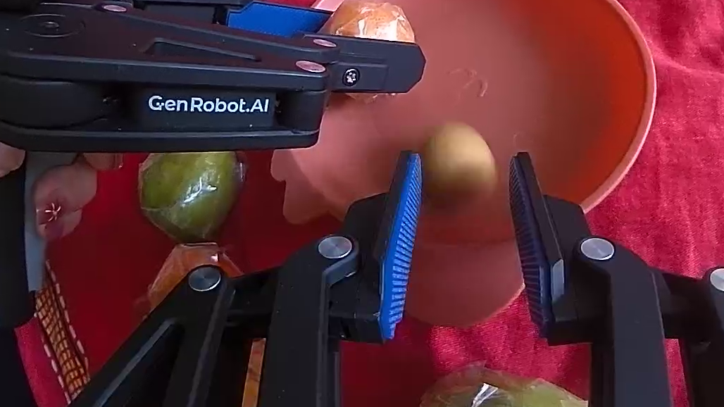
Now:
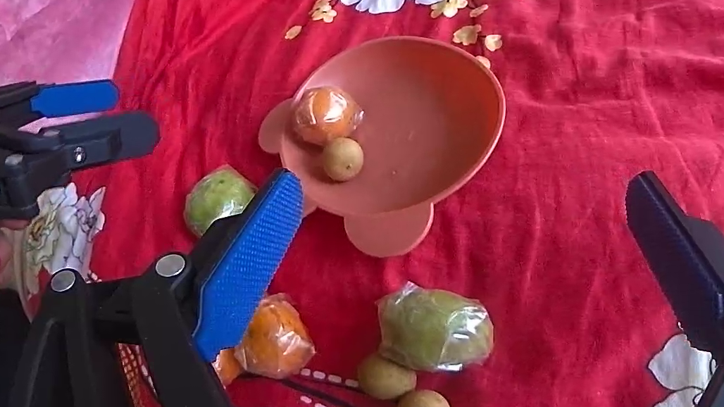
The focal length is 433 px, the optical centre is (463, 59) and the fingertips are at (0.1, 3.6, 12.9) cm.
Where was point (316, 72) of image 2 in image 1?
out of view
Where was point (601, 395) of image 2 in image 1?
out of view
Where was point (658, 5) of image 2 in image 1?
out of view
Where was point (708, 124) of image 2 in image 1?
out of view
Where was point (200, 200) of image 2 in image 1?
[156, 174]
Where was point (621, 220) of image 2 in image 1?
out of view
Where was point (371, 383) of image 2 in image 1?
out of view
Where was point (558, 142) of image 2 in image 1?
[716, 132]
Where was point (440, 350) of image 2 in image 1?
out of view
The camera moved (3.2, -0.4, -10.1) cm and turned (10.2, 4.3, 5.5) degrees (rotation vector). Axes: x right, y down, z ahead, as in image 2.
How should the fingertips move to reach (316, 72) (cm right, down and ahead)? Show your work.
In image 1: out of view, so can't triangulate
Depth ≈ 30.7 cm
Right of the camera ≈ -10.8 cm
Down from the camera ≈ 1.0 cm
From the fingertips = (right, down, depth) − fingertips = (-10.8, 1.0, 30.7) − (0.1, 3.6, 12.9) = (-10.9, -2.6, 17.8) cm
Would the fingertips close on that exact spot? no
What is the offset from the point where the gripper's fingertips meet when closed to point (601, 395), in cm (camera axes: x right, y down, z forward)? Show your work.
In image 1: out of view, so can't triangulate
Depth ≈ 13.4 cm
Right of the camera ≈ 5.8 cm
Down from the camera ≈ 14.1 cm
From the fingertips = (right, down, depth) − fingertips = (5.8, 14.1, 13.4) − (0.1, 3.6, 12.9) = (5.7, 10.5, 0.5) cm
Would the fingertips close on that exact spot? no
